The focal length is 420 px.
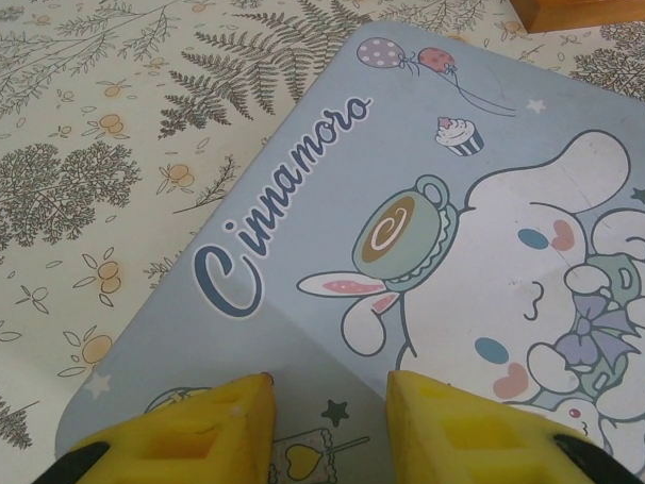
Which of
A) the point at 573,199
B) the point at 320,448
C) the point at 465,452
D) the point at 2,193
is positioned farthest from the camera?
the point at 2,193

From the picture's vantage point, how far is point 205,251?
0.115 m

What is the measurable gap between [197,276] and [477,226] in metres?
0.077

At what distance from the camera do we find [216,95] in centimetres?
24.5

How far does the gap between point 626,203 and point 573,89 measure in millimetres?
43

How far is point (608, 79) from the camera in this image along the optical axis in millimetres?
242

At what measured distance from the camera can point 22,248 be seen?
0.201 meters

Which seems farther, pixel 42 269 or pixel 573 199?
pixel 42 269

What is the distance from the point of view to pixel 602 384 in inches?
3.73

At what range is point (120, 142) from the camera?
230mm

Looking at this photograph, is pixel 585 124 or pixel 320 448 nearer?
pixel 320 448

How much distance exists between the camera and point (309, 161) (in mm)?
126

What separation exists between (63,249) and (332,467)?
0.572ft

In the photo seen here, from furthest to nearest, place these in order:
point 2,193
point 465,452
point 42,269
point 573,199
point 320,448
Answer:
1. point 2,193
2. point 42,269
3. point 573,199
4. point 320,448
5. point 465,452

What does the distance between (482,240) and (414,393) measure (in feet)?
0.166

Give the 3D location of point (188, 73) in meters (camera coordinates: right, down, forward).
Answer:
(-0.082, -0.104, 0.254)

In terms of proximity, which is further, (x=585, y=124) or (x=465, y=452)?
(x=585, y=124)

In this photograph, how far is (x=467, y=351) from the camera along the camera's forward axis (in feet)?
0.325

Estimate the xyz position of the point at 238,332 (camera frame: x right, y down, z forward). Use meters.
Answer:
(-0.021, 0.023, 0.105)

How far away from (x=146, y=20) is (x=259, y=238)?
0.244m

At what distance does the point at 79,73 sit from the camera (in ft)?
0.843

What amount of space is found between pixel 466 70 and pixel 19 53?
286 mm

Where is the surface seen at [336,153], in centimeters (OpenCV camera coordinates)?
(0.4, -2.7, 12.7)
